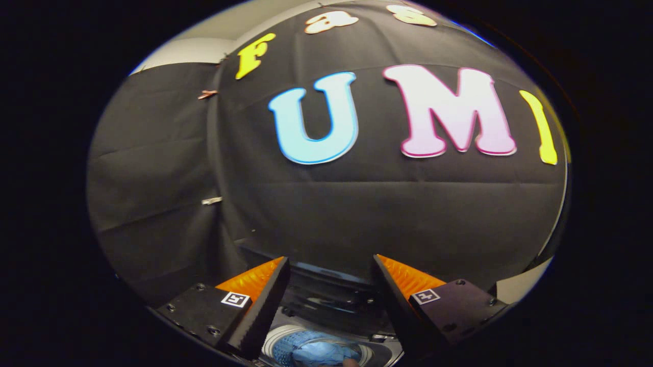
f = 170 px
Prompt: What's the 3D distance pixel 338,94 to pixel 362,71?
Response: 5 in.

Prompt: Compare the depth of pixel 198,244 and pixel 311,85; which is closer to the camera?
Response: Pixel 311,85.

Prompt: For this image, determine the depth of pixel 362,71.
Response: 14 in.

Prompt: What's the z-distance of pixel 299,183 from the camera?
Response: 22 in.

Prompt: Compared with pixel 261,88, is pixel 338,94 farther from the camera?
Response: No.

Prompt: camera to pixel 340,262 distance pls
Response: 22 in.

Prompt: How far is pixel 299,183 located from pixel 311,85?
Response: 15 in.

